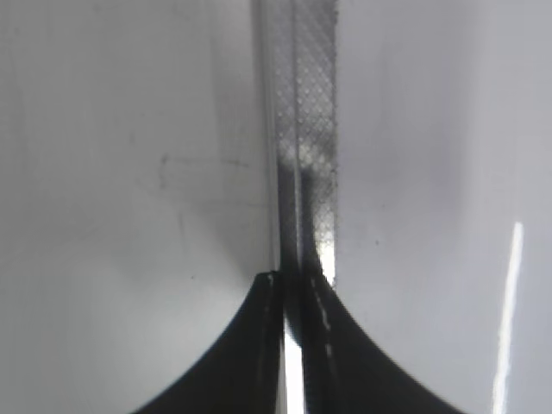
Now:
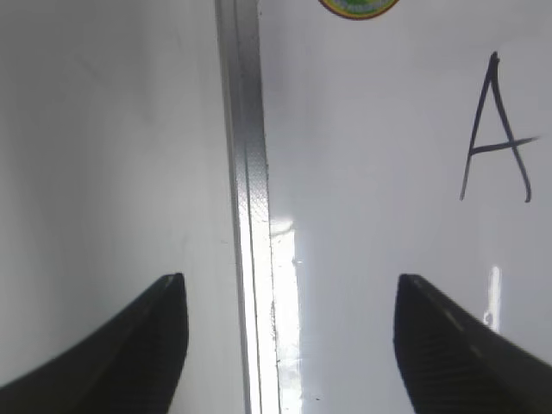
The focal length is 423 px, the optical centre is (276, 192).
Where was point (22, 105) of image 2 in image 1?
out of view
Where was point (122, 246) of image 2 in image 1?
[36, 157]
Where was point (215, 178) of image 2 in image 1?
[223, 13]
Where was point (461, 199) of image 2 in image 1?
out of view
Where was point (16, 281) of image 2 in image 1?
out of view
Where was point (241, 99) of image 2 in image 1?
out of view
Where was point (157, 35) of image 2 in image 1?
out of view
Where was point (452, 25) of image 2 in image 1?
out of view
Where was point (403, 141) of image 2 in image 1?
out of view
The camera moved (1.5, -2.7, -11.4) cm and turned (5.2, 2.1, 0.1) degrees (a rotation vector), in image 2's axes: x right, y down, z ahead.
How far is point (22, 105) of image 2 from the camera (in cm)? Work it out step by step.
Match in image 1: out of view, so can't triangulate
Depth: about 20.2 cm
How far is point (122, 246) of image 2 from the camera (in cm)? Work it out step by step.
Match in image 1: (36, 157)
Lens distortion: small
Without the rotation = (36, 157) rotated by (-5.2, -2.1, -0.1) degrees = (16, 196)
Parallax in x = 16 - 122 = -106 px
Pixels from centre = 16 - 276 = -260 px
Depth = (focal length * move right - pixels from centre * move ahead) / parallax = (423 * 1.5 - (-260) * (-11.4)) / (-106) = (634.5 - 2964) / (-106) = -2329.5 / (-106) = 22.0 cm
